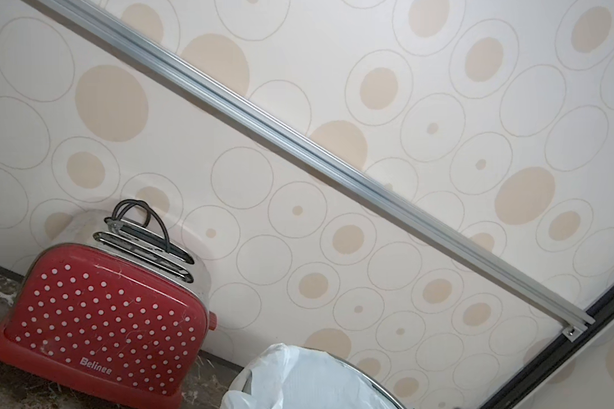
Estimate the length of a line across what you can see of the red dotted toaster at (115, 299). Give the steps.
Physical size ≈ 24.0 cm
Edges: (33, 263), (202, 339)
Apparent size = √((202 − 33)² + (339 − 263)²) = 185 px
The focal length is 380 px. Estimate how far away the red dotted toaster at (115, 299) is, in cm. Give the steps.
Distance from the camera = focal length × physical size / apparent size = 380 × 24.0 / 185 = 49.3 cm
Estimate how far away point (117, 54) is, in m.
0.53
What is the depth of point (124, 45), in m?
0.51
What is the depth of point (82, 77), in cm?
54.4
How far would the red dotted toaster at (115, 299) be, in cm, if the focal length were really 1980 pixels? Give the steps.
Distance from the camera = focal length × physical size / apparent size = 1980 × 24.0 / 185 = 256.9 cm
